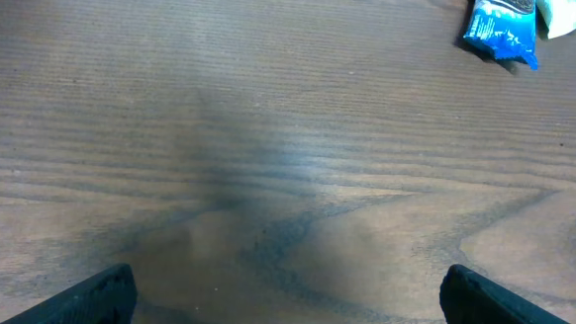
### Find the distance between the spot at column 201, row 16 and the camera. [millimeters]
about 244 mm

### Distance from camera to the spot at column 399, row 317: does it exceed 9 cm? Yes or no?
yes

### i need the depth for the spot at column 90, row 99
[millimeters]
about 198 mm

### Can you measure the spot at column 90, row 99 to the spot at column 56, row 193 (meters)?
about 0.062 m

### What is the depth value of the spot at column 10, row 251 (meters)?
about 0.155 m

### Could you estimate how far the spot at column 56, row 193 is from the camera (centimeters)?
about 17.0 cm

